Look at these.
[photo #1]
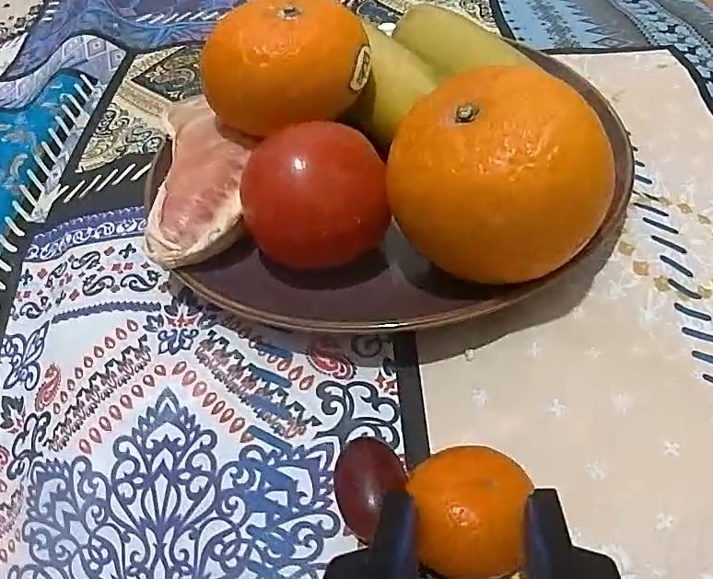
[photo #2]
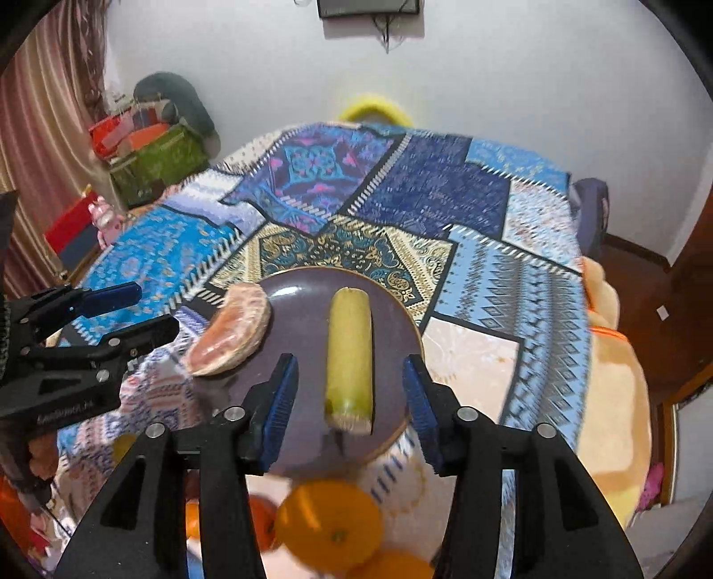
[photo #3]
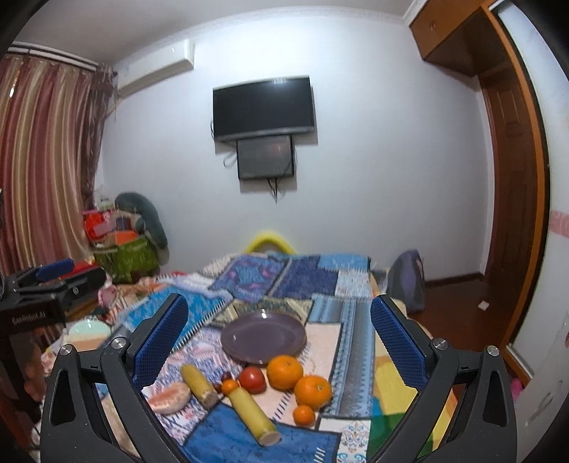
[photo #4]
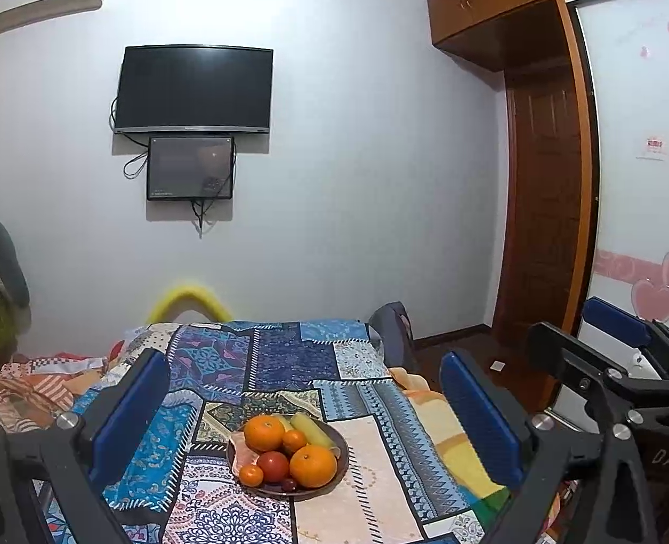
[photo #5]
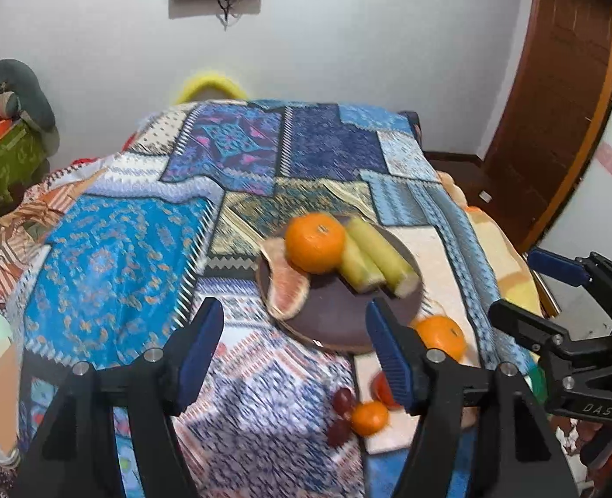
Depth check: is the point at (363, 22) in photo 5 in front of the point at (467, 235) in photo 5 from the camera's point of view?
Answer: no
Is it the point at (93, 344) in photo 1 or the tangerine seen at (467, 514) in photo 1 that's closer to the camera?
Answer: the tangerine seen at (467, 514) in photo 1
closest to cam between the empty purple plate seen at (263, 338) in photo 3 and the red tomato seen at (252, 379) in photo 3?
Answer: the red tomato
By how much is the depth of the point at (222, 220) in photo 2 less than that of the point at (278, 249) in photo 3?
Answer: 1266 millimeters
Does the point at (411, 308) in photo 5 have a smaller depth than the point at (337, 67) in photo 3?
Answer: yes
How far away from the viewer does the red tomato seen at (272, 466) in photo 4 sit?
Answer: 398 millimeters
